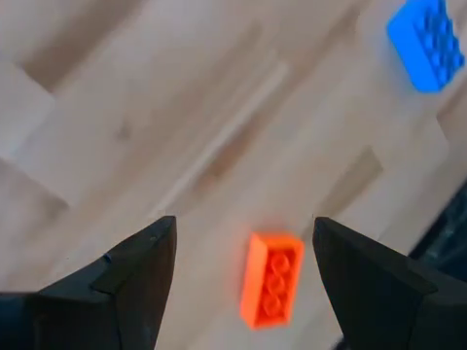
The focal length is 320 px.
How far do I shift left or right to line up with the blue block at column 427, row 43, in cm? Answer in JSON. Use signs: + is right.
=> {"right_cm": 14}
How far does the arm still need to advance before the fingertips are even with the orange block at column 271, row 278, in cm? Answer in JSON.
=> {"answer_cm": 9}
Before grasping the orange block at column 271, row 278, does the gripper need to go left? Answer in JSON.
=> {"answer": false}
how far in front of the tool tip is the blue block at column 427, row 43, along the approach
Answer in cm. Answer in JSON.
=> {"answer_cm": 15}
